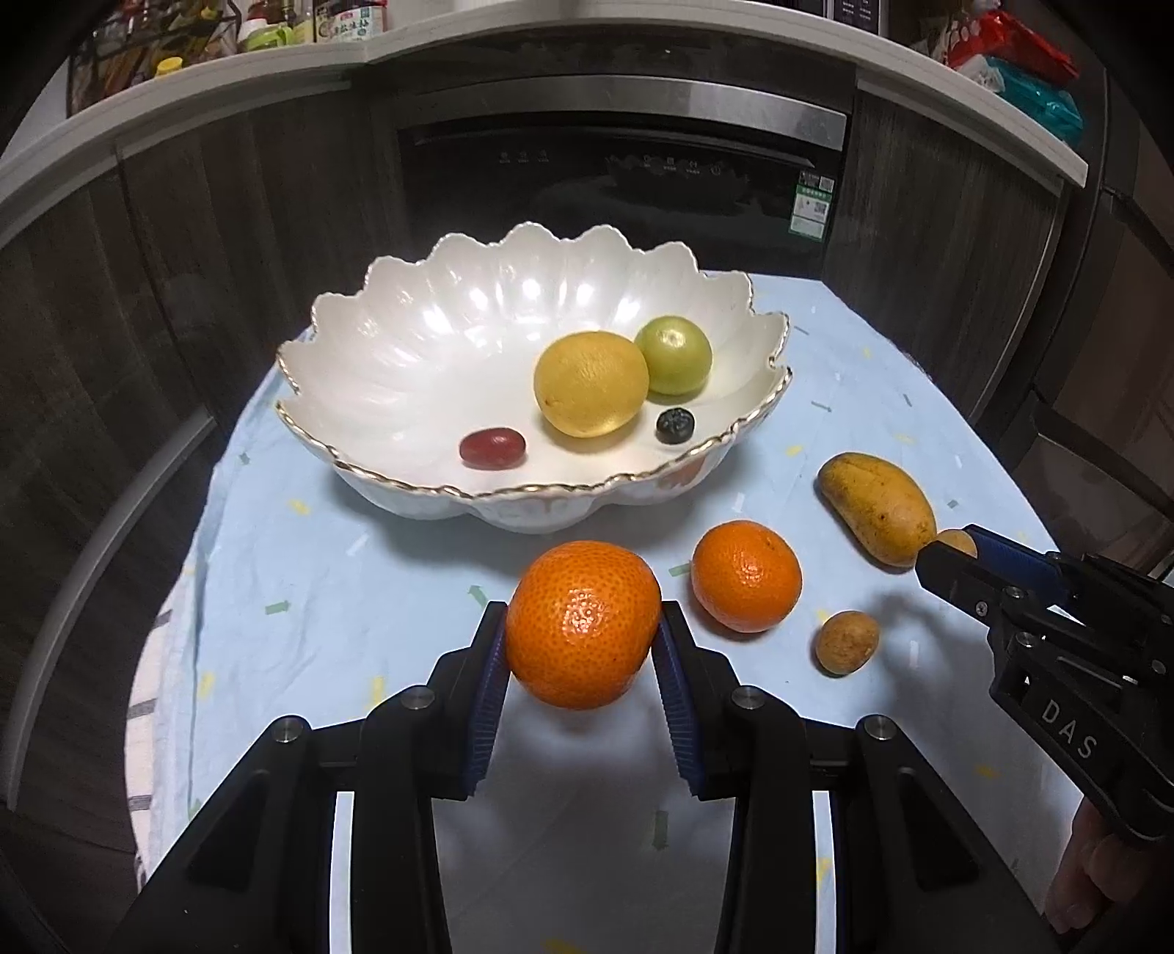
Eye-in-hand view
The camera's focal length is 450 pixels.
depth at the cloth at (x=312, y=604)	0.18 m
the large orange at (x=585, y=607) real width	0.03 m
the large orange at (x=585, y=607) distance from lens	0.10 m
